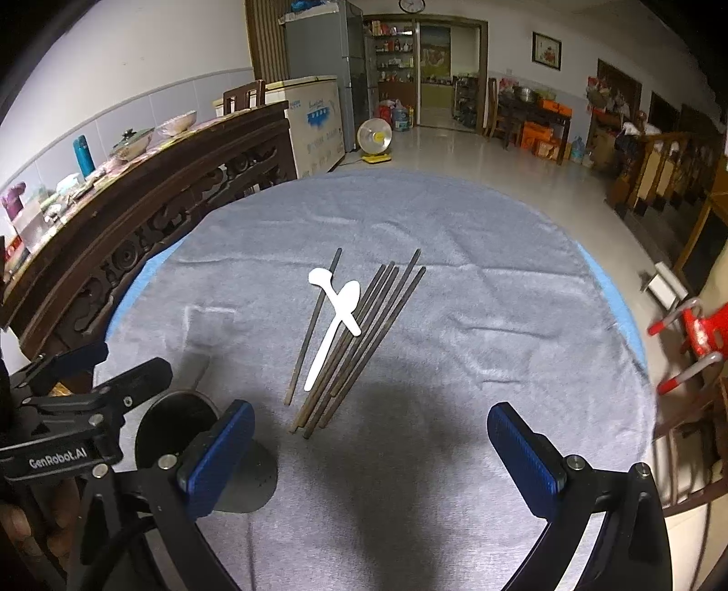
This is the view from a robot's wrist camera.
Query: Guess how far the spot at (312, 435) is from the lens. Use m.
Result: 0.226m.
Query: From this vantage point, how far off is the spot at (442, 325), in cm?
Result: The spot at (442, 325) sits about 29.8cm away.
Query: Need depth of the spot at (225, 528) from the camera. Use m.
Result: 0.167m, roughly.
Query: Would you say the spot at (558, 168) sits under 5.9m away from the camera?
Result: Yes.
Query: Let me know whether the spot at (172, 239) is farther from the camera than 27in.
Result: No.
